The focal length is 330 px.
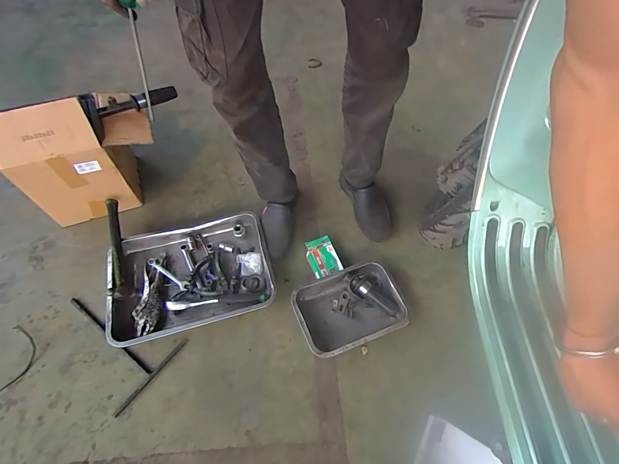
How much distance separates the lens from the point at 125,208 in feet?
3.080

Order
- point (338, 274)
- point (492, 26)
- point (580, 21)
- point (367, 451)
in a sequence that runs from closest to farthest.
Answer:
point (580, 21), point (367, 451), point (338, 274), point (492, 26)

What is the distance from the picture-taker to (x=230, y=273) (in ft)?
2.840

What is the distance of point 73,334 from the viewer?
79.2 centimetres

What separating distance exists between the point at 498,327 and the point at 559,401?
0.104 metres

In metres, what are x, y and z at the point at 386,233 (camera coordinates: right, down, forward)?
(0.221, 0.007, 0.936)

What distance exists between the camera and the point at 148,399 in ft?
2.385

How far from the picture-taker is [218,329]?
2.643ft

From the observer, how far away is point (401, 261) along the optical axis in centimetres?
91.4

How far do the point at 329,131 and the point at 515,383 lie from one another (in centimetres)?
99.2

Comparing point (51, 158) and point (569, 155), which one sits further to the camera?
point (51, 158)

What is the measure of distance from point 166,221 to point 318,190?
1.475ft

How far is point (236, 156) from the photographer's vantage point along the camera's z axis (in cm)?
112.9

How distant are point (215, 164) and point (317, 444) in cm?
85.2

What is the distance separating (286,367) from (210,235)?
416 mm

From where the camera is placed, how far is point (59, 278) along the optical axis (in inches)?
34.85

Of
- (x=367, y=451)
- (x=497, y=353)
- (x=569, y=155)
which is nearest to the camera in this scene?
(x=569, y=155)

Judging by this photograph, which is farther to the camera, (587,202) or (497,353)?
(497,353)

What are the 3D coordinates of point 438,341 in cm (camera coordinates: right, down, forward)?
(30.6, 26.2, 76.7)

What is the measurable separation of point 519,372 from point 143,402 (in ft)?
2.409

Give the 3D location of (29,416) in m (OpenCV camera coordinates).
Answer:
(-0.626, 0.414, 0.736)

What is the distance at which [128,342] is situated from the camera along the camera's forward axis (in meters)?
0.764

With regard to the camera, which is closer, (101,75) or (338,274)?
(338,274)
